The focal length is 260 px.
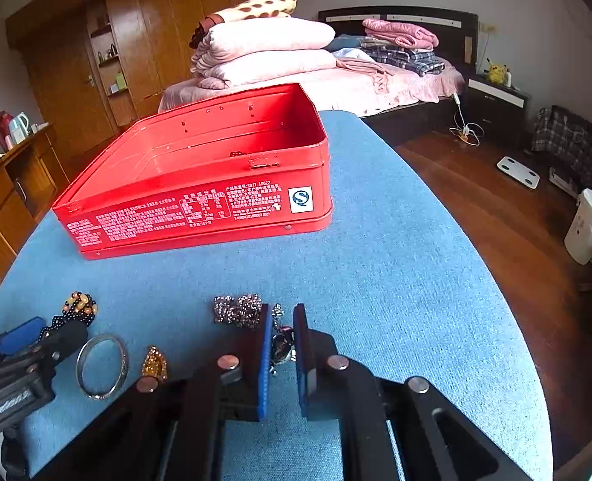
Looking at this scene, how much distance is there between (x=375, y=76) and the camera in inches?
42.39

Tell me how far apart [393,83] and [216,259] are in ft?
4.598

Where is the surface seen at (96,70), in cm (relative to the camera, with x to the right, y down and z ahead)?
(-259.5, -230.8, 212.8)

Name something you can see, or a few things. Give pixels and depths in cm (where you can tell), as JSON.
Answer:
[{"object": "gold pendant", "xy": [156, 361], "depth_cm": 12.4}, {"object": "silver bangle", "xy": [103, 366]}, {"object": "silver chain necklace", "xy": [238, 308]}, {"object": "open red tin box", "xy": [205, 183], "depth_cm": 15.9}, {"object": "blue table cloth", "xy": [387, 268], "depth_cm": 16.2}]

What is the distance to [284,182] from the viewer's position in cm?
16.5

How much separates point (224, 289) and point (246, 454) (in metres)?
0.103

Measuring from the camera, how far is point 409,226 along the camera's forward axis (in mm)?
189

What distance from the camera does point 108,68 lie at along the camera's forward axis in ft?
6.901

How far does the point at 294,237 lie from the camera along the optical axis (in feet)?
0.630

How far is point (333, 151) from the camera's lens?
291 mm

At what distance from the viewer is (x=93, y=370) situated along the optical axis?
4.73 inches

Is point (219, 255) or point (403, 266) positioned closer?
point (403, 266)

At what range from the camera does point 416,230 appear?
0.607 feet

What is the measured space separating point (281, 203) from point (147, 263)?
0.120 meters

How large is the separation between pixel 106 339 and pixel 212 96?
1.113 meters

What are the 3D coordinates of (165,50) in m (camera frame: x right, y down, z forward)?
(-1.546, -2.359, 2.280)

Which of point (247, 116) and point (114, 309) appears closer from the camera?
point (114, 309)

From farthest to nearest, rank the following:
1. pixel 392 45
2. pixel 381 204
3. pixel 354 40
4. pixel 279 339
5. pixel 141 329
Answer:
pixel 354 40 > pixel 392 45 > pixel 381 204 > pixel 141 329 > pixel 279 339
